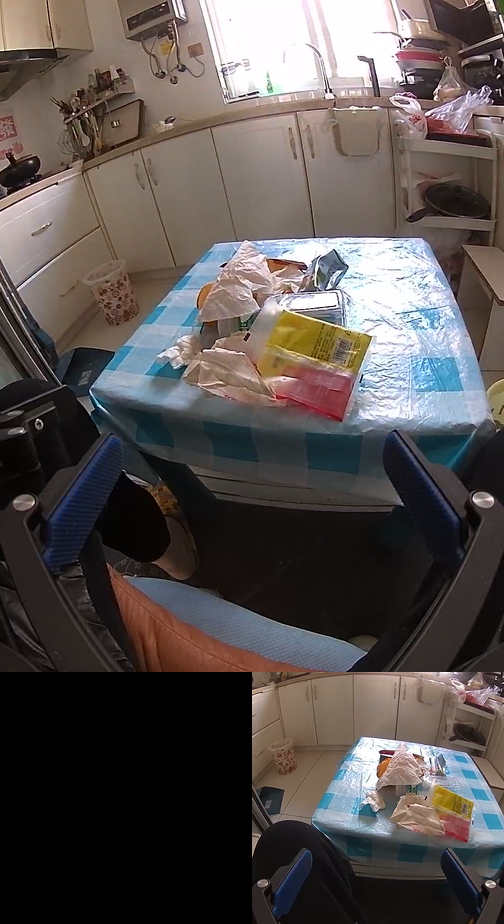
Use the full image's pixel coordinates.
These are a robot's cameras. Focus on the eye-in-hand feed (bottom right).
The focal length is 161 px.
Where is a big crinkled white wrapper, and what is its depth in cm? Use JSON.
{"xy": [399, 768], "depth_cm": 36.6}
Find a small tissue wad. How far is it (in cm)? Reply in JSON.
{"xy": [374, 801], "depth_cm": 36.5}
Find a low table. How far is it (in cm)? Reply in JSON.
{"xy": [345, 789], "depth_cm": 40.6}
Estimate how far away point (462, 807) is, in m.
0.328
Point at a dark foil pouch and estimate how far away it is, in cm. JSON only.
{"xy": [438, 763], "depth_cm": 43.6}
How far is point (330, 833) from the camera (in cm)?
31.7
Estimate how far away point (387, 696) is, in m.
1.054
